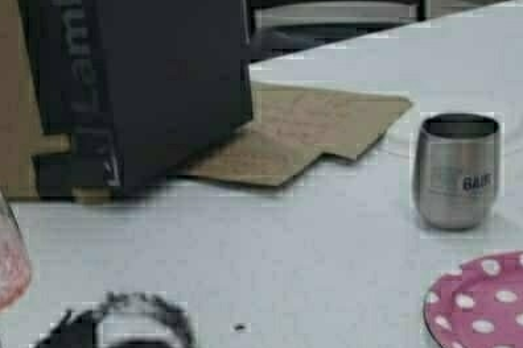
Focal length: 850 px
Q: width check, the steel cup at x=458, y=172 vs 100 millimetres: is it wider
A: No
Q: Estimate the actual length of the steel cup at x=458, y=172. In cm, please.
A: 12.3 centimetres
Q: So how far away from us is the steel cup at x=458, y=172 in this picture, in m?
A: 0.824 metres
